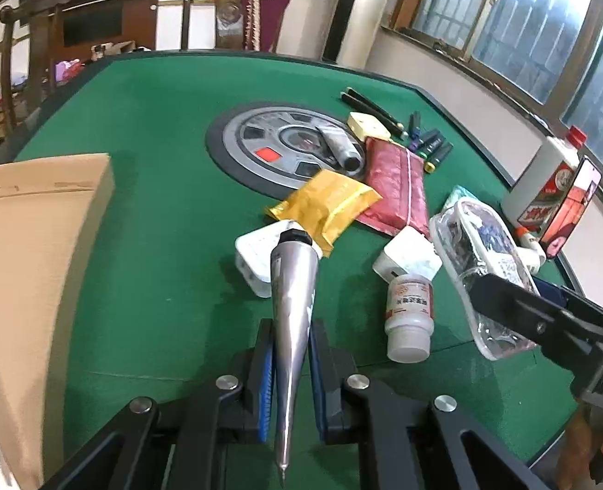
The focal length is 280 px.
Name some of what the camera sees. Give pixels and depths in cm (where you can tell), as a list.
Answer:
- yellow packet [326, 206]: 21.8 cm
- white pill bottle [409, 312]: 16.9 cm
- tall white liquor bottle [538, 187]
- red zip pouch [400, 187]: 27.5 cm
- silver tube [294, 298]: 11.1 cm
- open cardboard box [17, 265]

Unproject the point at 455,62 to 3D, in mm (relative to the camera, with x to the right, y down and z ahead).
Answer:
(853, -1012, 1154)

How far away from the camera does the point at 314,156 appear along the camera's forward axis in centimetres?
31.1

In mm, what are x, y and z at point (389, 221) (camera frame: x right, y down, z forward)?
(81, -22, 252)

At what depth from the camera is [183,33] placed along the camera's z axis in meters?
0.797

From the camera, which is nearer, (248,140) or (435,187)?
(248,140)

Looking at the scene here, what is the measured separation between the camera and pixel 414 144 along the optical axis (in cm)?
38.2

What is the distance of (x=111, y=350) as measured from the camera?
5.43 inches

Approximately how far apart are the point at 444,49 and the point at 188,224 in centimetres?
184.8

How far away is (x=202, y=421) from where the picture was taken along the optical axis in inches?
2.30

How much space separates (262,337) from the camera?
0.101 metres

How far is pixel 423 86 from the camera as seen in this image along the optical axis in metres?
1.427

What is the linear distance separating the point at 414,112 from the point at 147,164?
496 millimetres

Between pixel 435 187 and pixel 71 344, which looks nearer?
pixel 71 344

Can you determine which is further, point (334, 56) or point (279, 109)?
point (334, 56)

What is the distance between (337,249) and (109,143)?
0.282m

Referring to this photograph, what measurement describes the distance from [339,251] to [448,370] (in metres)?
0.132

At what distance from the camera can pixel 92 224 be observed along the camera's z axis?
169 mm
